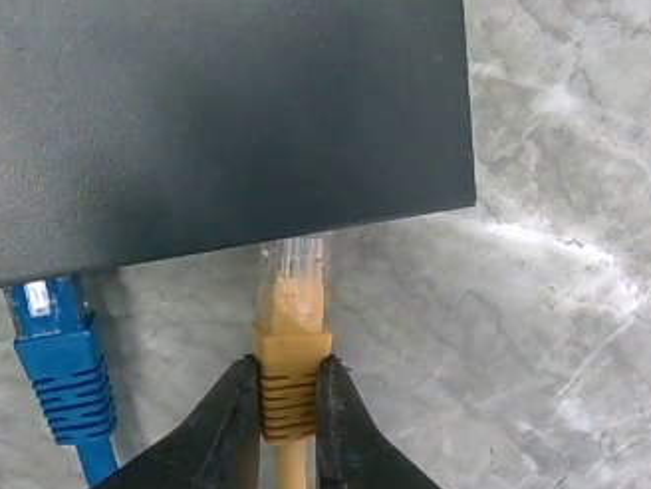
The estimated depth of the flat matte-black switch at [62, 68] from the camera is 11.1 cm.
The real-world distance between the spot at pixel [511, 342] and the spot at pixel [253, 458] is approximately 6.8 cm.
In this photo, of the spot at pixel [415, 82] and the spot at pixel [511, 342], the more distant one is the spot at pixel [511, 342].
